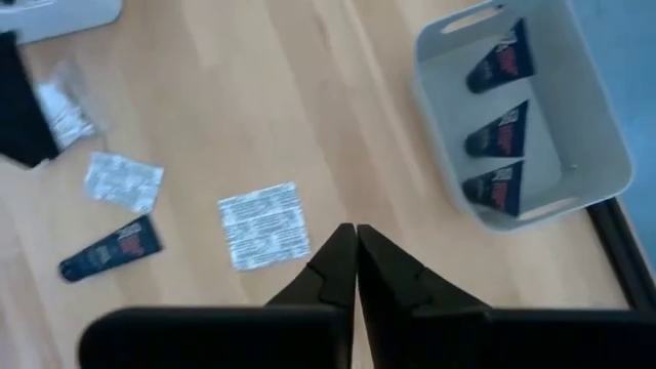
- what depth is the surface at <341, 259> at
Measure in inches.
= 3.1
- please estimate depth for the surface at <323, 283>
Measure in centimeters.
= 6.7
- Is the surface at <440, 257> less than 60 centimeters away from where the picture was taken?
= Yes.
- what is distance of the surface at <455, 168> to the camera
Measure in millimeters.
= 362
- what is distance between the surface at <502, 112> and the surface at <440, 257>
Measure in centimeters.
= 17.2
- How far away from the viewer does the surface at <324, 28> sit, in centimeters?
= 37.9
